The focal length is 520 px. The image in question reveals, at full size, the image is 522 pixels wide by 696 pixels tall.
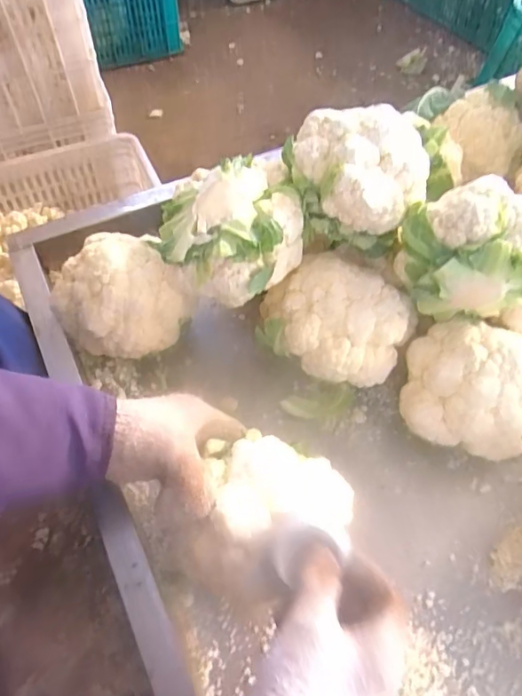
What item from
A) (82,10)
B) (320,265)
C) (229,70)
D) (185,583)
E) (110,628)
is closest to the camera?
(185,583)

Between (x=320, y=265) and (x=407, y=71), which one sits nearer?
(x=320, y=265)

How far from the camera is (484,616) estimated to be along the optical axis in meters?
0.481

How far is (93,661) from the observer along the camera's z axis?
71.9 centimetres

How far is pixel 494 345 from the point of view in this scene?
1.675 ft

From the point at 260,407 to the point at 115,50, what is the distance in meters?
1.380

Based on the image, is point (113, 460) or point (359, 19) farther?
point (359, 19)

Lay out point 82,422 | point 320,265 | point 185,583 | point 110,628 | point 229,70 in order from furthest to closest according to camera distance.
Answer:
point 229,70
point 110,628
point 320,265
point 185,583
point 82,422

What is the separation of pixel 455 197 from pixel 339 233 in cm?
11.6

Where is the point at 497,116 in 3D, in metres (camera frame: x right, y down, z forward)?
(0.322, -0.315, 0.717)

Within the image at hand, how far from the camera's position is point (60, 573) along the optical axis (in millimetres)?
781

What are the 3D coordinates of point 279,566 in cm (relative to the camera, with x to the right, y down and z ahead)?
(1.3, 15.9, 37.6)

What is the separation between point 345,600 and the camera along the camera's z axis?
1.115ft

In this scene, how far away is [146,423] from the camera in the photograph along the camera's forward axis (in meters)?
0.391

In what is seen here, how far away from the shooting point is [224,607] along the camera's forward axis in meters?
0.476

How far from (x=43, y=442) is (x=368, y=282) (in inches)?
13.78

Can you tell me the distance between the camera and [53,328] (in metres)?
0.556

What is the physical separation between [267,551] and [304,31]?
65.67 inches

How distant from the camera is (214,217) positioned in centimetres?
50.3

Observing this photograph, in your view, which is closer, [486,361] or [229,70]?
[486,361]

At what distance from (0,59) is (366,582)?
94.1 centimetres

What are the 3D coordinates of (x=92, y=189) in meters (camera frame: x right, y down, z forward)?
(-0.322, -0.303, 0.991)

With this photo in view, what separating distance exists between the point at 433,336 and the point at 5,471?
41.9 cm
